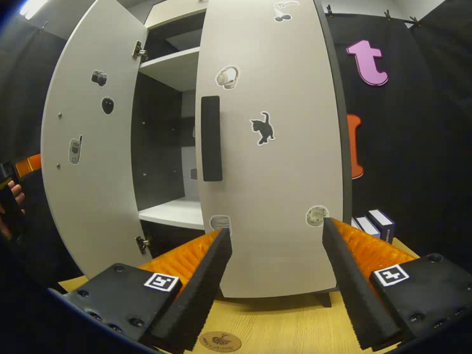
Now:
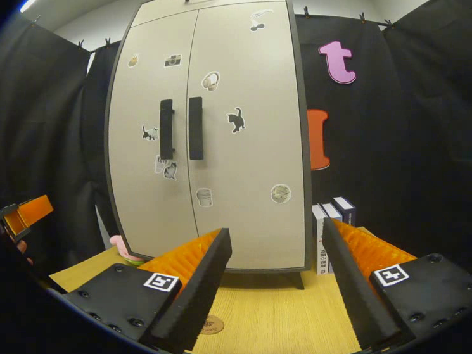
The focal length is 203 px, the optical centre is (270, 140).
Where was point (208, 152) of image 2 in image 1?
[228, 171]
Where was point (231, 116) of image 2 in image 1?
[256, 123]
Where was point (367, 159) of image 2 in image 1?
[403, 167]
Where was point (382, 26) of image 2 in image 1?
[408, 24]
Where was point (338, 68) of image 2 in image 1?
[368, 69]
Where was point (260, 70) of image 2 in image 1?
[289, 67]
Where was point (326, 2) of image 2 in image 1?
[347, 1]
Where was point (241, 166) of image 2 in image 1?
[269, 182]
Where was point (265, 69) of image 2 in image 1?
[295, 65]
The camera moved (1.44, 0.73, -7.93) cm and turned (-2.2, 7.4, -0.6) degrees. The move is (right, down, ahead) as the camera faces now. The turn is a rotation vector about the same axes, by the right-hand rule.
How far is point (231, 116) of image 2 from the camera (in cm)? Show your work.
In image 1: (256, 123)
Lens distortion: small
Corrected for the turn = (256, 123) rotated by (2.2, -7.4, 0.6) degrees = (229, 114)
Disparity in x = 229 - 231 = -2 px, too small to triangulate
Depth by eye ≈ 44.3 cm
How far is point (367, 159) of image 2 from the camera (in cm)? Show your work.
In image 1: (403, 167)
Lens distortion: too large to triangulate
Depth by eye ≈ 96.8 cm
